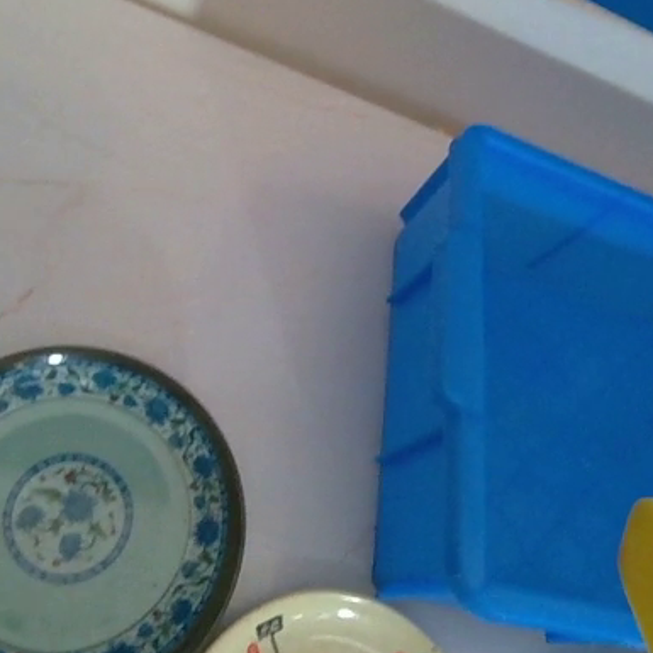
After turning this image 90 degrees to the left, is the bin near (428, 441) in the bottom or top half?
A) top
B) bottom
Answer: A) top
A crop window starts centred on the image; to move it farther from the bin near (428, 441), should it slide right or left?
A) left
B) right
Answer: A) left
